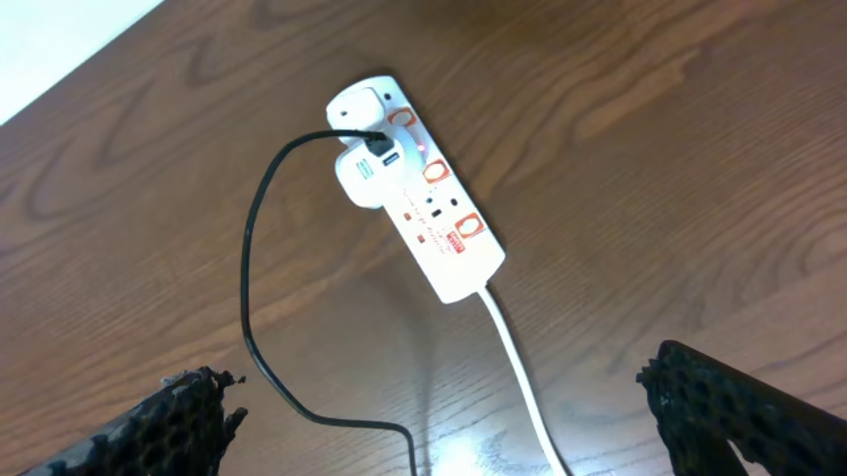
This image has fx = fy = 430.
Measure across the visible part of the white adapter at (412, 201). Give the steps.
Real size: about 20.6 cm
Endpoints: (342, 91), (471, 292)
Size in the image = sqrt((471 - 342)^2 + (292 - 91)^2) = 239 px
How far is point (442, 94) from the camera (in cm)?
38.3
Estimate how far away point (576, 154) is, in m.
0.361
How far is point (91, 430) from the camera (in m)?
0.446
